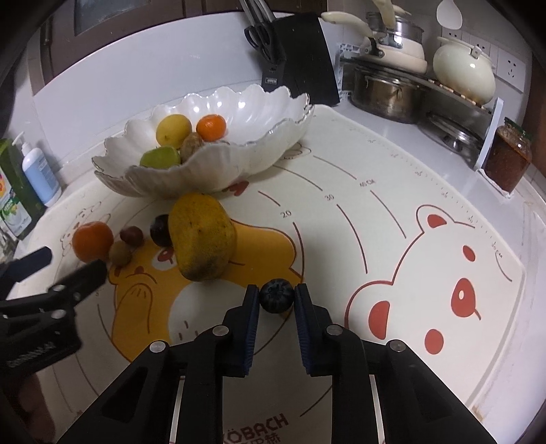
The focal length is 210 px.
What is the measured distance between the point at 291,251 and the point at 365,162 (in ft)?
0.569

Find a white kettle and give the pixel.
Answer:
[464, 73]

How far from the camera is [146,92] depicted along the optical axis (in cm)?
29.4

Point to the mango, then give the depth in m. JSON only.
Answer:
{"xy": [201, 236], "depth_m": 0.135}

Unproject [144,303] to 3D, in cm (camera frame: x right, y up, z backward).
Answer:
(-10.2, -5.3, -13.5)

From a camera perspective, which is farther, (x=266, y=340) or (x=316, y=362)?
(x=266, y=340)

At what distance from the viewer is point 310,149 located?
268 millimetres

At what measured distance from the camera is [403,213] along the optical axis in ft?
0.613

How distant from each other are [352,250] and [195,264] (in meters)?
0.118

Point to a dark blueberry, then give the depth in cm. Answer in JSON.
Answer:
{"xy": [276, 300], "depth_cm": 11.6}

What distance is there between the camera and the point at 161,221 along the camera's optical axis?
0.516 ft

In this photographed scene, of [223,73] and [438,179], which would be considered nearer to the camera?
[438,179]

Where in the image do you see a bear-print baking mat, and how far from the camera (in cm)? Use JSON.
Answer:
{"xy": [392, 239], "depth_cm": 16.7}

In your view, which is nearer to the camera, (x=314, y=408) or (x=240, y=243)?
(x=314, y=408)

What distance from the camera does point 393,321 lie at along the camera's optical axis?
0.121 meters

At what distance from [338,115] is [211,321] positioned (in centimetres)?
42.4

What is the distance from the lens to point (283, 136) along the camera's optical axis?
0.550 ft

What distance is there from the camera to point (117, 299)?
0.135 m

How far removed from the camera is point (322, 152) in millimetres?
264

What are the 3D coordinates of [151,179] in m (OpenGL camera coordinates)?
(-0.096, 0.043, -0.137)

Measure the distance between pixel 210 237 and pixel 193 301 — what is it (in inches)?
1.90

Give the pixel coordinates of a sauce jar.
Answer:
(507, 159)
